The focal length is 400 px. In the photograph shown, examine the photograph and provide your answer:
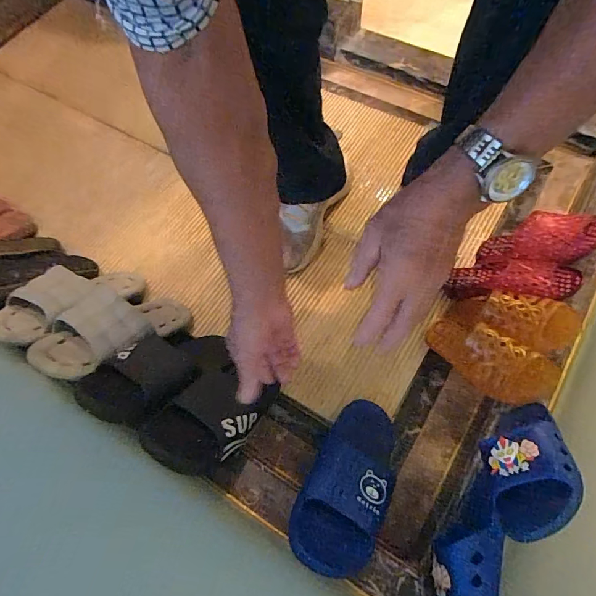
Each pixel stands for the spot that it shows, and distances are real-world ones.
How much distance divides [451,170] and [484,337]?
320 mm

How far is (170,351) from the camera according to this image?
597 mm

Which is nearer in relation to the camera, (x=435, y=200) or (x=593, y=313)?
(x=435, y=200)

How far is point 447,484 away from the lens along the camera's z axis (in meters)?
0.59

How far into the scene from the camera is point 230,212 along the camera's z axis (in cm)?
38.2

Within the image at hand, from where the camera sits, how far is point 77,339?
0.60 metres

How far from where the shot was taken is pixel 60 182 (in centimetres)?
103.4

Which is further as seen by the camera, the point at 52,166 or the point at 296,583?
the point at 52,166

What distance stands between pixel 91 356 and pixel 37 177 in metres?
0.71

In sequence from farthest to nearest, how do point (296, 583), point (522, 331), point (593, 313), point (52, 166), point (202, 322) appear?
point (52, 166) → point (202, 322) → point (593, 313) → point (522, 331) → point (296, 583)

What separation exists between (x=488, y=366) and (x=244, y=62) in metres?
0.47

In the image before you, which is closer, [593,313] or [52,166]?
[593,313]

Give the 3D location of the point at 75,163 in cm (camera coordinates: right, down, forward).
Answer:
(-57.9, -34.9, 106.4)

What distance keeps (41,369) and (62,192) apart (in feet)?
2.02

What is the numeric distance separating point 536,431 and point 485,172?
0.29m

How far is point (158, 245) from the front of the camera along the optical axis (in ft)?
2.75

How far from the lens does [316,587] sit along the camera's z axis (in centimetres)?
46.7

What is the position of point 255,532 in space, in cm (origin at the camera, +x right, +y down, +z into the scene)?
(-5.5, 30.3, 50.2)

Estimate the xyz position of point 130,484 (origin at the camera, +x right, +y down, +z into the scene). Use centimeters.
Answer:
(-21.2, 23.7, 49.6)

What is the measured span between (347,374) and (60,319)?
451 millimetres

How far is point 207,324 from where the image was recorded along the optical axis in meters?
0.75

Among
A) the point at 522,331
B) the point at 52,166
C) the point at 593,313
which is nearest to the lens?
the point at 522,331

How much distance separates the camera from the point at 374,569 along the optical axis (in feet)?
1.55
